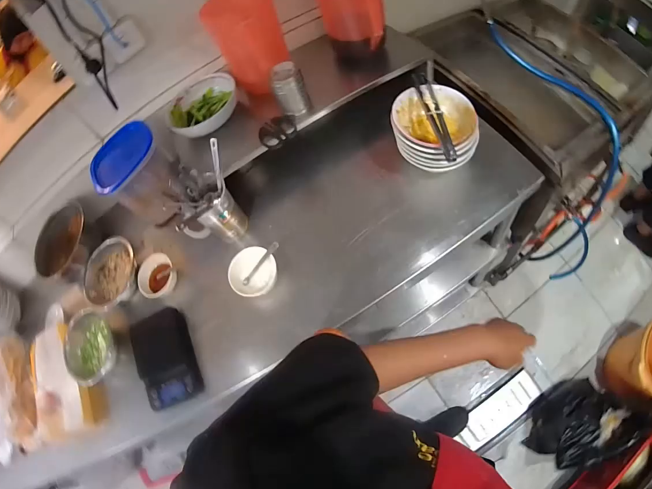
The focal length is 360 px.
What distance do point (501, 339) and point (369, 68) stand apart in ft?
2.07

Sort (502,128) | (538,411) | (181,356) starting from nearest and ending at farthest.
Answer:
1. (181,356)
2. (502,128)
3. (538,411)

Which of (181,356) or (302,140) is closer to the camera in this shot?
(181,356)

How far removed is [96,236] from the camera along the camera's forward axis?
76.8 centimetres

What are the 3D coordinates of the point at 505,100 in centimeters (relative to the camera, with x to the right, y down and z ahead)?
(45.6, -36.4, 76.6)

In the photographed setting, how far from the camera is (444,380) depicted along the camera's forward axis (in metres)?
1.25

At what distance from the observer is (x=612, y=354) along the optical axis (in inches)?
44.48

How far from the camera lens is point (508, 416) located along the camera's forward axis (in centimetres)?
113.9

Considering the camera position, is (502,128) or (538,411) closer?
(502,128)

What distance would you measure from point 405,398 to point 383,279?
80.2cm

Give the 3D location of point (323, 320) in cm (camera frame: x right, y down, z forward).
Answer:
(-0.4, 13.3, 61.5)

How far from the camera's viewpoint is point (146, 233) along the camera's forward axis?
0.79 meters

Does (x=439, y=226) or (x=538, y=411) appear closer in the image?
(x=439, y=226)

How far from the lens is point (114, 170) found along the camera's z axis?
2.080 ft

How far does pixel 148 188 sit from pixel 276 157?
310 mm

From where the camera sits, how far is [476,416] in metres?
1.20

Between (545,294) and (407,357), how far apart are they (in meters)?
1.24

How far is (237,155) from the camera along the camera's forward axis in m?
0.72

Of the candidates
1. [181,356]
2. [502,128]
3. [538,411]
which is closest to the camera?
[181,356]

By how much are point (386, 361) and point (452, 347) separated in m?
0.09

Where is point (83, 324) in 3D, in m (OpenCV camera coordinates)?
(-0.565, 0.190, 0.672)

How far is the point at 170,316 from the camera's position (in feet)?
2.07

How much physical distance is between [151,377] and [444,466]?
58.8 centimetres
